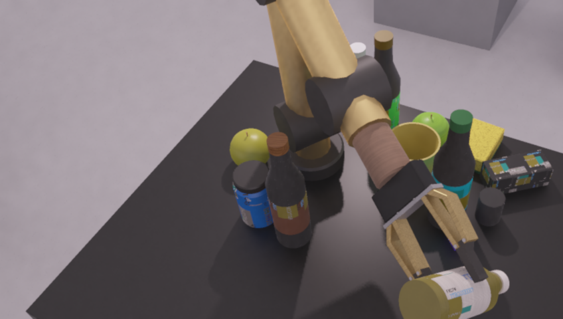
The actual distance between the surface at column 418, row 150 and the jar at column 252, row 193 is close to 30.5 cm.
Of the jar at column 252, row 193 and the surface at column 473, row 289, the camera is closer to the surface at column 473, row 289.
The bottle at column 455, row 160 has a depth from the camera of 82.0 cm.
The surface at column 391, row 240 sits 77.2 cm from the camera.
The z-distance from the camera to the surface at column 418, row 150 is 99.6 cm.
From the look of it, the surface at column 524, row 161 is 95.6 cm from the camera.
The distance from the camera to the surface at column 552, row 214 is 93.1 cm.
